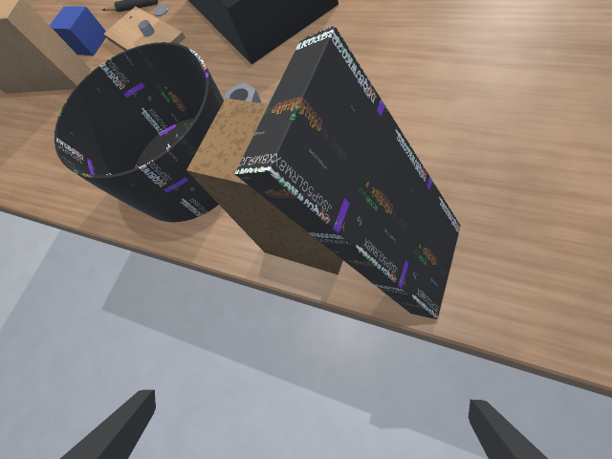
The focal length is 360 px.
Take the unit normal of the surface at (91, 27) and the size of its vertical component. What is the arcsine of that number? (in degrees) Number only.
0
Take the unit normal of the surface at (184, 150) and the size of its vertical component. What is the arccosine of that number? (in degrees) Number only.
89
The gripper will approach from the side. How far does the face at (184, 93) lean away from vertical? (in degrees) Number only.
5
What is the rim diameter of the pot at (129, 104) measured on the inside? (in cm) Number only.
13
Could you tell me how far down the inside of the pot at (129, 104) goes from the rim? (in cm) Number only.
9
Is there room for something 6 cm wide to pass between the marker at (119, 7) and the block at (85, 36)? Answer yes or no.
no
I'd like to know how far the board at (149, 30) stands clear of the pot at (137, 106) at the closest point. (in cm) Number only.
11
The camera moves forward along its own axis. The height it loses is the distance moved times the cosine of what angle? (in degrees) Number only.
27
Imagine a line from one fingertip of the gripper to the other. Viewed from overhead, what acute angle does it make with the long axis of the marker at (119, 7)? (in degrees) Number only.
2
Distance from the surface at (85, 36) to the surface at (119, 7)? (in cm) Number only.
7
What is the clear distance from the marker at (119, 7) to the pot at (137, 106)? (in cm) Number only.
23
